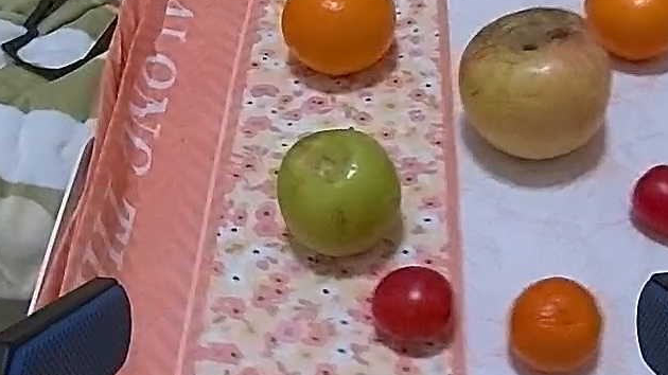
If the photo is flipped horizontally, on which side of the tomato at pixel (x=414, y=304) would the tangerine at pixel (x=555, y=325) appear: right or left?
Left
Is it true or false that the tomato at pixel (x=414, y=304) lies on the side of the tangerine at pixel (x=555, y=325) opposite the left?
False
